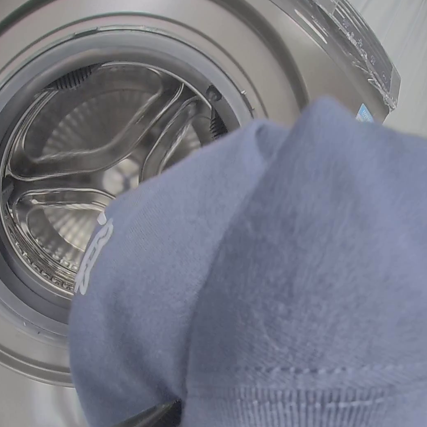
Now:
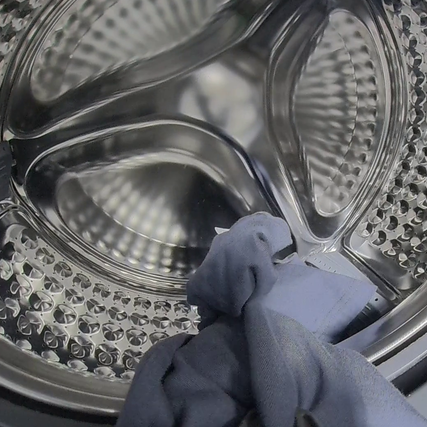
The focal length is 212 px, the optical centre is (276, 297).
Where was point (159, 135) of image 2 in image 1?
[89, 195]
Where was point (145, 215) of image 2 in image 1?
[76, 234]
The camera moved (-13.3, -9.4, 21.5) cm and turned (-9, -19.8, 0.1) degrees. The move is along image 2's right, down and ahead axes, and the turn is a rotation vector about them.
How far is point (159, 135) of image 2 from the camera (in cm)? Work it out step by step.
Match in image 1: (89, 195)
Lens distortion: too large to triangulate
Depth ≈ 16.4 cm
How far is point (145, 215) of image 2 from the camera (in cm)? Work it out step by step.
Match in image 1: (76, 234)
Lens distortion: too large to triangulate
Depth ≈ 21.2 cm
